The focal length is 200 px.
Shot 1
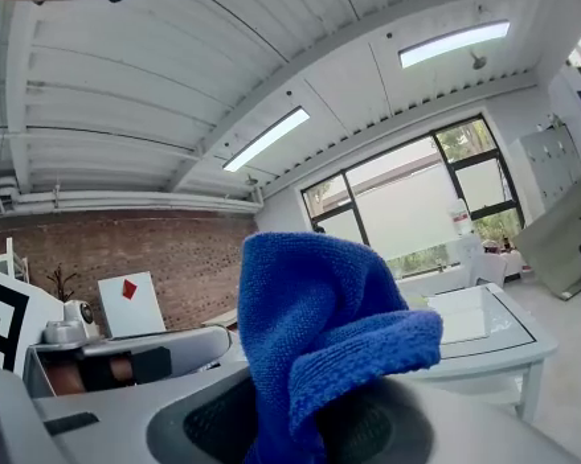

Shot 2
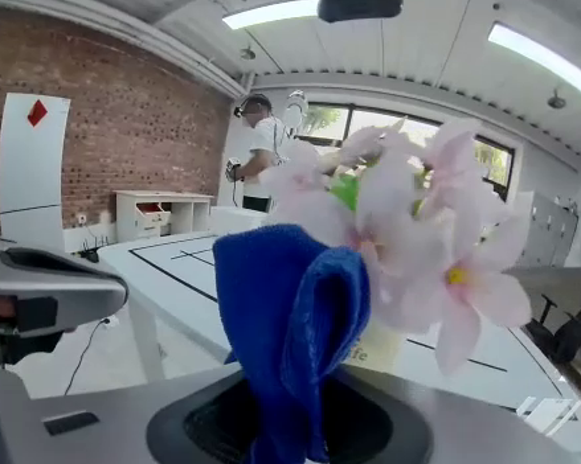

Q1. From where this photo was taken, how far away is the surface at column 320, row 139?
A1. 321cm

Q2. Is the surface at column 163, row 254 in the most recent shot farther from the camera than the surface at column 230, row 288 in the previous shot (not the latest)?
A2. no

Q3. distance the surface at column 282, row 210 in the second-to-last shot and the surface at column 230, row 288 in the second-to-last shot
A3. 183cm

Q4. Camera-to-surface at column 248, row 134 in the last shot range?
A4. 329cm

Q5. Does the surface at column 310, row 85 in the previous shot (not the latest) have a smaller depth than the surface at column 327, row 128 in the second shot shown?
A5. yes

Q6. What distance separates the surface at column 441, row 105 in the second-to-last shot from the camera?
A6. 238cm

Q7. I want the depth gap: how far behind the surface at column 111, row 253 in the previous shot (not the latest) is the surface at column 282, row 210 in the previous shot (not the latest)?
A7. 207cm

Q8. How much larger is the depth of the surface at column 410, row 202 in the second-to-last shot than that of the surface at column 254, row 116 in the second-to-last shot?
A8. 84cm

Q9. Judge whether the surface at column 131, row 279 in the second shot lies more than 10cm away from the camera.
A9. yes

